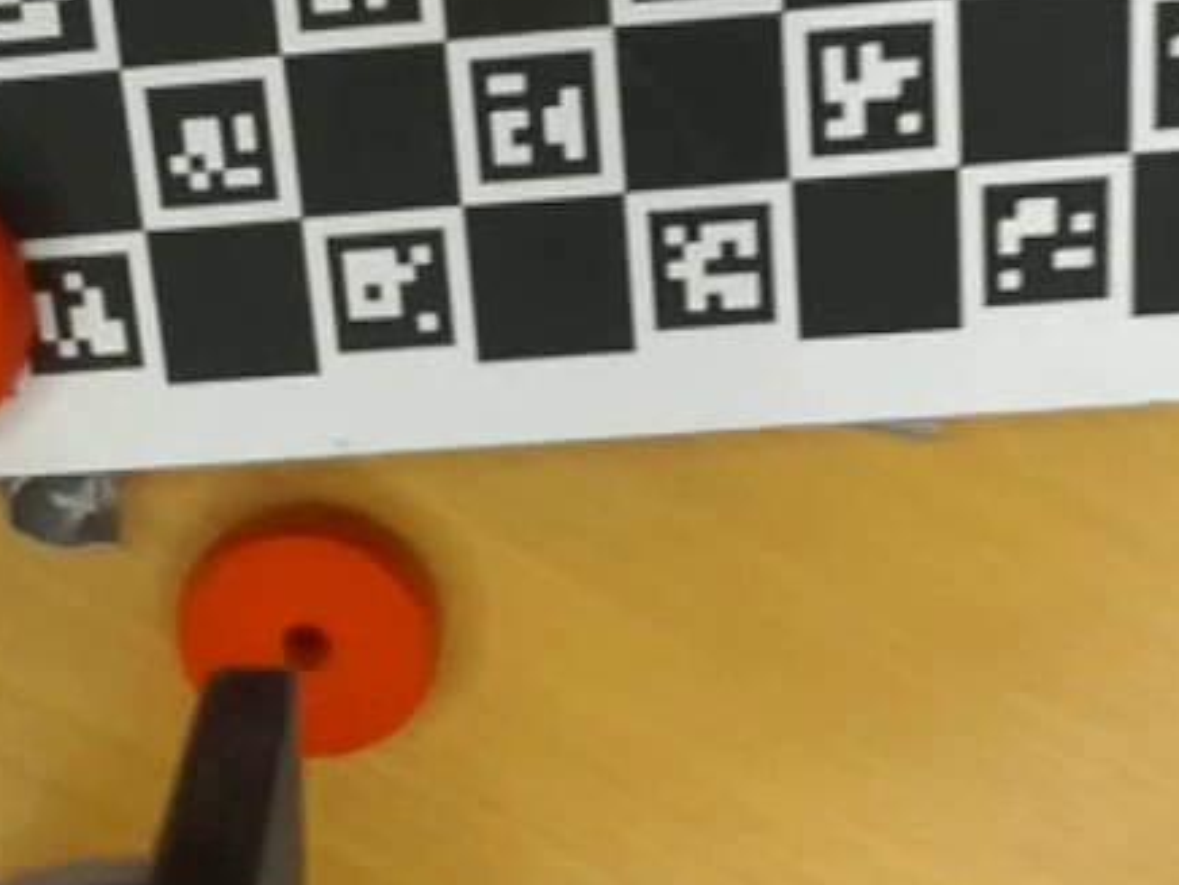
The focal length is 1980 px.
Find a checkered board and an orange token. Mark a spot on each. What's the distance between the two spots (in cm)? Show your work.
Checkered board: pixel (1099, 31), depth ≈ 23.1 cm
Orange token: pixel (306, 594), depth ≈ 27.4 cm
Offset across the image ≈ 11.7 cm
Depth offset = 27.4 − 23.1 = 4.3 cm
Total distance = √(offset across the image² + depth offset²) = √(11.7² + 4.3²) = 12.5 cm
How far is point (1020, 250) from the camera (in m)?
0.24
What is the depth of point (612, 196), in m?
0.24
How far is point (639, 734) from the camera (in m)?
0.29
